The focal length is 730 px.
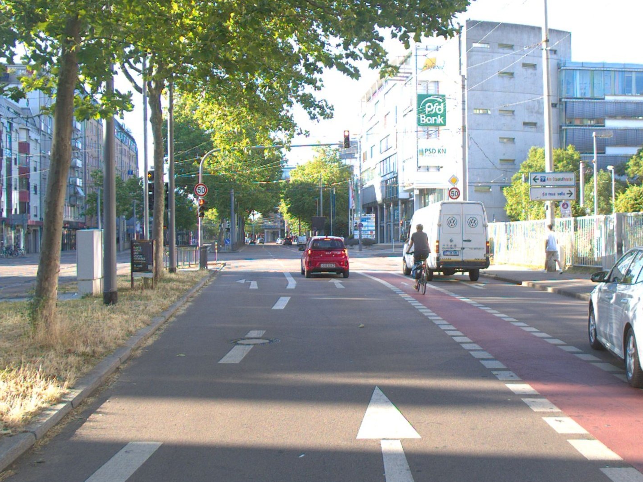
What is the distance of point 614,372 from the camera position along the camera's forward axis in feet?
26.3

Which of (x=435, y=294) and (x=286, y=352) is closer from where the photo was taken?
(x=286, y=352)

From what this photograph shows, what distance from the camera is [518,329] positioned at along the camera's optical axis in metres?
11.6

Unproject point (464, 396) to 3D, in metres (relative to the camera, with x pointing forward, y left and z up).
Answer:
(6.79, -1.35, -1.40)

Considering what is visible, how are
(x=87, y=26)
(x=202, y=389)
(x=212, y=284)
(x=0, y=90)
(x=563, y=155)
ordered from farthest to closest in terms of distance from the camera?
(x=563, y=155)
(x=212, y=284)
(x=0, y=90)
(x=87, y=26)
(x=202, y=389)

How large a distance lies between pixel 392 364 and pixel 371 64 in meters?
6.03

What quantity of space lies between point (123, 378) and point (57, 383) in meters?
0.96

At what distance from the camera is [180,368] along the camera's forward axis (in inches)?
332

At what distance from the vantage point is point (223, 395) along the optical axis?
7.07 m

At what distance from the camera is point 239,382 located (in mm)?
7557

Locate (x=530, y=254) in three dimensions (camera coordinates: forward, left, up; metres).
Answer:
(32.43, -9.51, -0.59)

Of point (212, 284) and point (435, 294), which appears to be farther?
point (212, 284)

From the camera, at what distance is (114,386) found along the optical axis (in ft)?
24.5

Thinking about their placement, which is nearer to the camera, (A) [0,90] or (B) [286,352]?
(B) [286,352]

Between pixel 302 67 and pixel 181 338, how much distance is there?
4.68 metres

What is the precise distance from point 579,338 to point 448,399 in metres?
4.56

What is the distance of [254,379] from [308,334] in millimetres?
3426

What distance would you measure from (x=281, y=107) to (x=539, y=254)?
14.3 metres

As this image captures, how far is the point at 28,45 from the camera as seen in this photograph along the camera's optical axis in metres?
8.70

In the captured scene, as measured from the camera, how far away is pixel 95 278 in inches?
669

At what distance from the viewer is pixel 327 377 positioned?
25.5ft

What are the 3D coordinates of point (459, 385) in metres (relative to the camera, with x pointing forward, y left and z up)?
(7.31, -1.40, -1.40)

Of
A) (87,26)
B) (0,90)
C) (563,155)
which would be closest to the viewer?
(87,26)
